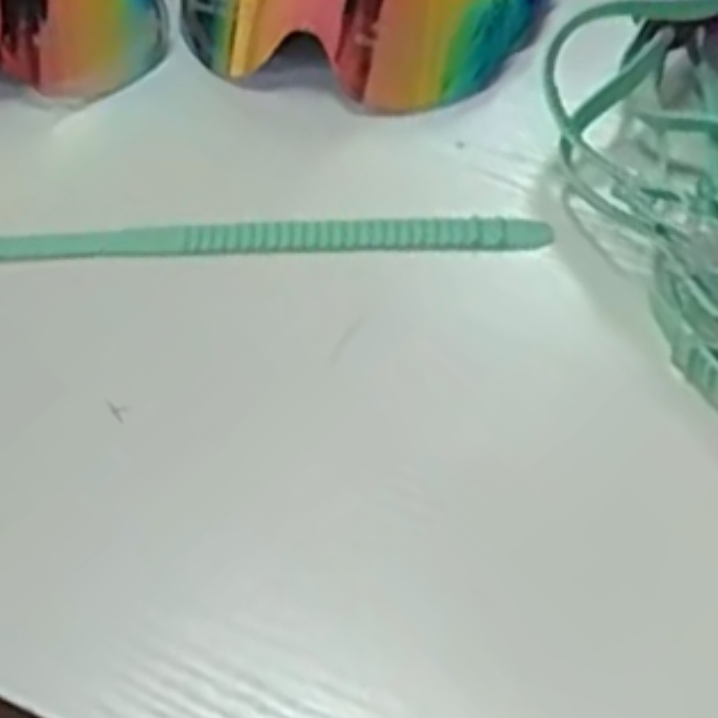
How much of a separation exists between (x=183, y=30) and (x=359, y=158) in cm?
9.4

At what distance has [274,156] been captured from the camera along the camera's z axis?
0.485 metres

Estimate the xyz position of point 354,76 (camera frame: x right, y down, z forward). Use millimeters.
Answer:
(-2, -110, 506)

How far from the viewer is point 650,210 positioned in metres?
0.414

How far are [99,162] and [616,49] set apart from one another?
19.5 centimetres

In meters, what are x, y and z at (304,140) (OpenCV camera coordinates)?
(-0.020, -0.081, 0.482)

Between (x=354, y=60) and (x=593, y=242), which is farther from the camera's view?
(x=354, y=60)

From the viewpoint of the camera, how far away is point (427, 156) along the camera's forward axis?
18.50 inches

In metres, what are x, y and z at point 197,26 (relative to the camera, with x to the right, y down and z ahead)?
(-0.064, -0.131, 0.509)

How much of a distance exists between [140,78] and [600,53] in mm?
174

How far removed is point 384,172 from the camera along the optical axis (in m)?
0.474

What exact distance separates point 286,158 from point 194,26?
0.242 feet

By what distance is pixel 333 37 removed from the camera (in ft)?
1.682

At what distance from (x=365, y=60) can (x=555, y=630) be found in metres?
0.228

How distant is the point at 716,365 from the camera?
15.41 inches

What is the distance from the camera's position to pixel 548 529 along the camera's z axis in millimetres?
502

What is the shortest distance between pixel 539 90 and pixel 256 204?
0.111 metres

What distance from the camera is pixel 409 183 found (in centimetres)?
47.2

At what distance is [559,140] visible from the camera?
45.0 centimetres
